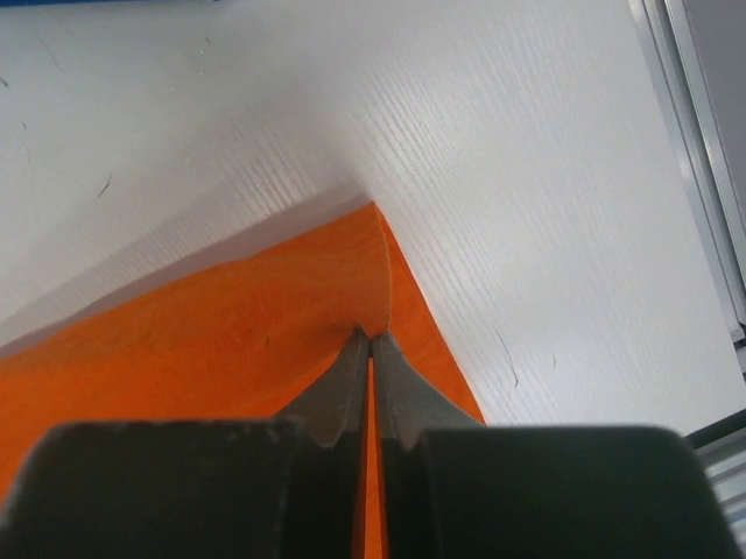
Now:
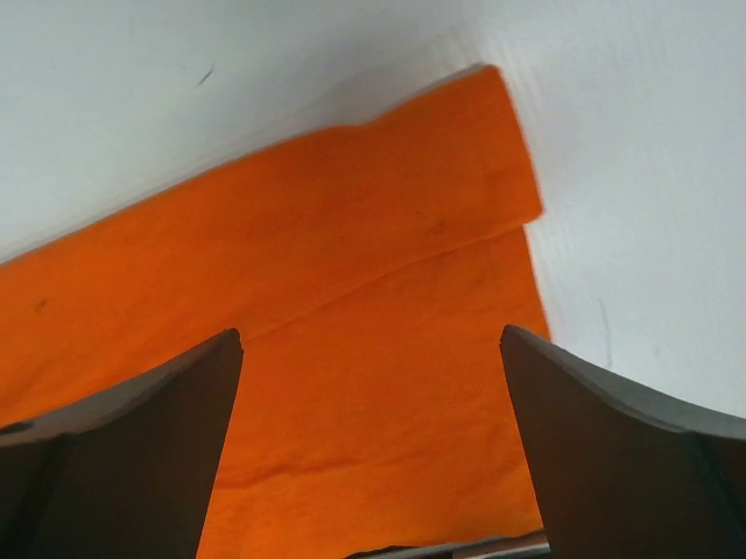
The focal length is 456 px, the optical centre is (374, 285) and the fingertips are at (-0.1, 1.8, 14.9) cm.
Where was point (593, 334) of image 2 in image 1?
[496, 358]
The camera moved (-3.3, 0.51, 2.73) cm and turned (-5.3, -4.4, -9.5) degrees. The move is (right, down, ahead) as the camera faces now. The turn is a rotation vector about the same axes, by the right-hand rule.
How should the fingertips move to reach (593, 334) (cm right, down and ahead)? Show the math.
In image 1: (496, 358)
Lens distortion: small
Corrected for the turn = (496, 358) rotated by (5.3, 4.4, 9.5) degrees = (522, 339)
Shift in x = 522 - 593 = -71 px
Pixels from centre = 522 - 374 = 148 px
Depth = (focal length · move right - pixels from centre · move ahead) / shift = (456 · (-3.3) - 148 · 2.73) / (-71) = (-1504.8 - 404.04) / (-71) = -1908.84 / (-71) = 26.9 cm
Right of the camera = (x - centre x) · depth / focal length = (593 - 374) · 26.9 / 456 = 12.9 cm
Down from the camera = (y - centre y) · depth / focal length = (334 - 285) · 26.9 / 456 = 2.9 cm
From the fingertips = (right, down, depth) - fingertips = (12.9, 2.9, 26.9) - (-0.1, 1.8, 14.9) = (13.0, 1.1, 12.0) cm
Would closing now pinch that exact spot? no
